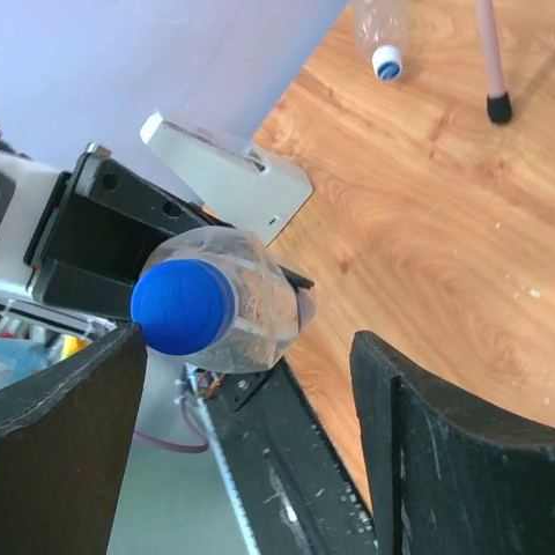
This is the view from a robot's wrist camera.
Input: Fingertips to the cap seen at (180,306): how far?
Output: 2.2 cm
